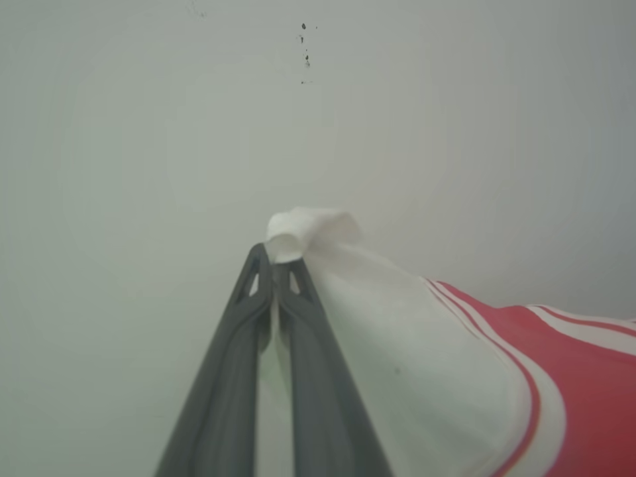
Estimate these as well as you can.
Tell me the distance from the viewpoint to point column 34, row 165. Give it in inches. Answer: 10.9 inches
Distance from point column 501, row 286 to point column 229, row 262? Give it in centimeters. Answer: 29.9 centimeters
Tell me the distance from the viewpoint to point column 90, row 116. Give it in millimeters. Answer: 284 millimeters
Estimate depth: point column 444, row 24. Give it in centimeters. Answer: 35.2 centimeters
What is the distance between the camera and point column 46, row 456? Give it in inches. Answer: 13.6 inches
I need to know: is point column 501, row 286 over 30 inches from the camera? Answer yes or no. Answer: no
